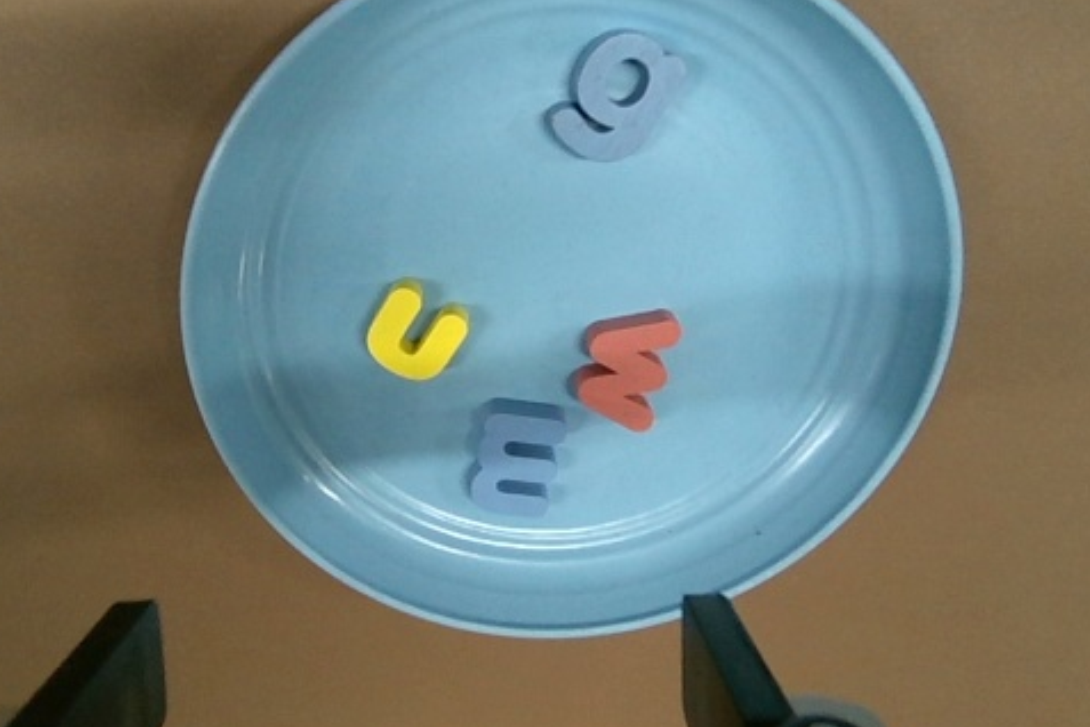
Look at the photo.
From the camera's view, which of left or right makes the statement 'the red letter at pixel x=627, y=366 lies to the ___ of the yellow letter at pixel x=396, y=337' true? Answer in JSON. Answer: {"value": "right"}
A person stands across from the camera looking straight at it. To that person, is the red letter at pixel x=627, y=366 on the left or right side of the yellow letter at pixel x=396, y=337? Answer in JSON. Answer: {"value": "left"}
